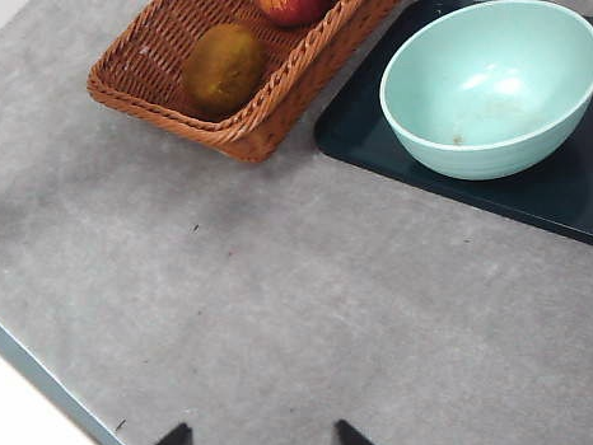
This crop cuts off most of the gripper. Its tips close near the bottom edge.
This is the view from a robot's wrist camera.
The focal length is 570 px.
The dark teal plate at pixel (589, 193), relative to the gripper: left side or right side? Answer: The dark teal plate at pixel (589, 193)? right.
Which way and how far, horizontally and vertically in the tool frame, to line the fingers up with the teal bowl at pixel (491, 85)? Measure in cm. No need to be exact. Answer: It's 15 centimetres to the right and 7 centimetres up.
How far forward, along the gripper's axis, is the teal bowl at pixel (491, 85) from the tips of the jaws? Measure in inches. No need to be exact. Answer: 12 inches from the fingertips.
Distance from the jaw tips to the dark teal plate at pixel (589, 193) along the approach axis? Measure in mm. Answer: Estimated 227 millimetres.
